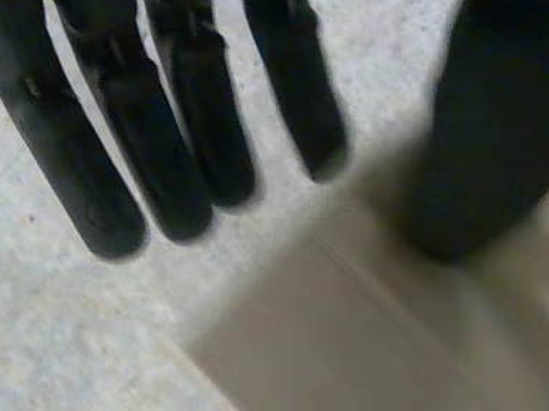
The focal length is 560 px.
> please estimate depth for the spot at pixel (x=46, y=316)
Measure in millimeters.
490 millimetres
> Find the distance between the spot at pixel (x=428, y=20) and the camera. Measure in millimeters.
705 millimetres
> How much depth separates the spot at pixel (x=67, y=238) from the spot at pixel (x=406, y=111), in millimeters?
156 millimetres
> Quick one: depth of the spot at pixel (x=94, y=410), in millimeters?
487 millimetres
